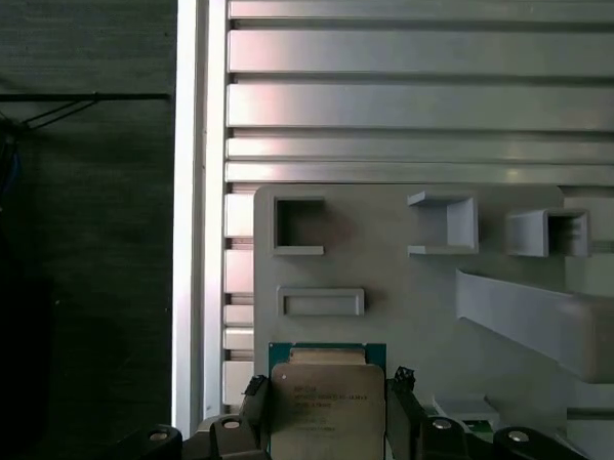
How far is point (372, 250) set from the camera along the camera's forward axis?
0.283 meters

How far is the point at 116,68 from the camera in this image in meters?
1.145

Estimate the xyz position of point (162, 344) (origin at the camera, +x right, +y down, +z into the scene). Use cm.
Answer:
(-39.9, 31.7, 111.2)

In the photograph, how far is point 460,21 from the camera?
11.49 inches

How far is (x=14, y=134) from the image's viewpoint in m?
1.027

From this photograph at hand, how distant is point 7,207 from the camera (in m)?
1.136

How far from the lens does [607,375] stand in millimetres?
143

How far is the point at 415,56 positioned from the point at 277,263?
7.00 inches

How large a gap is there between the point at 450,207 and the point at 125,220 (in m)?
1.042

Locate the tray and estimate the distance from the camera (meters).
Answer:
(386, 238), 0.283 meters

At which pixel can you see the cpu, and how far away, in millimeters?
(327, 416), 152 millimeters

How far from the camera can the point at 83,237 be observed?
1127mm

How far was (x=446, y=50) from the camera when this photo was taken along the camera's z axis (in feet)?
0.956

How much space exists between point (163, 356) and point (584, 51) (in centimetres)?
111.9

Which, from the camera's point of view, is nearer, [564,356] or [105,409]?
[564,356]

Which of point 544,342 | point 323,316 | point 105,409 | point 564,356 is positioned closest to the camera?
point 564,356

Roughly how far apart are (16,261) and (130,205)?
35.7cm

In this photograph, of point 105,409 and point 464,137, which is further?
point 105,409

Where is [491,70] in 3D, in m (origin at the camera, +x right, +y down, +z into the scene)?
(0.132, -0.115, 0.291)
